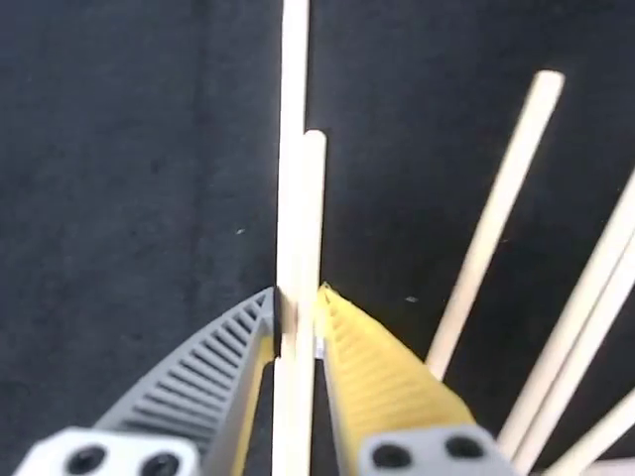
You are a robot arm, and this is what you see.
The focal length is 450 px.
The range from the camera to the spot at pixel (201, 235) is 6 in.
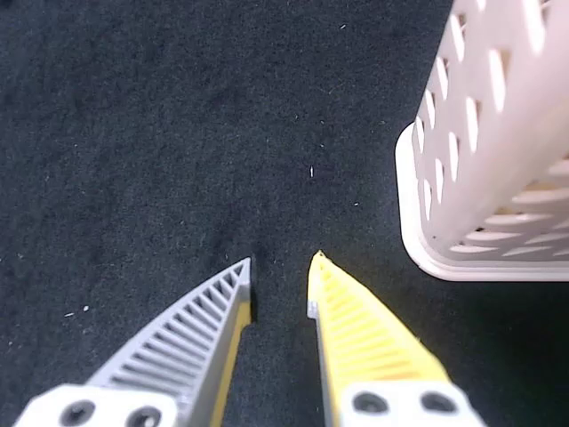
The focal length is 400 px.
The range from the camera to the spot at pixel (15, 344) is 7 in.
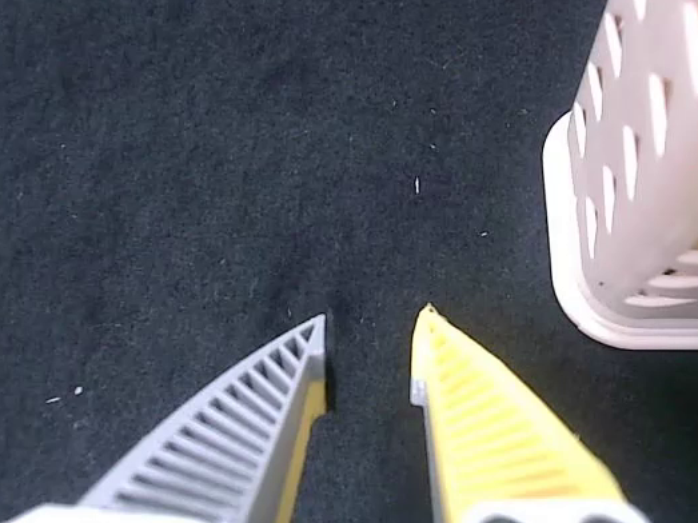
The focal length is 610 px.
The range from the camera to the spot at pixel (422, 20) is 8 in.
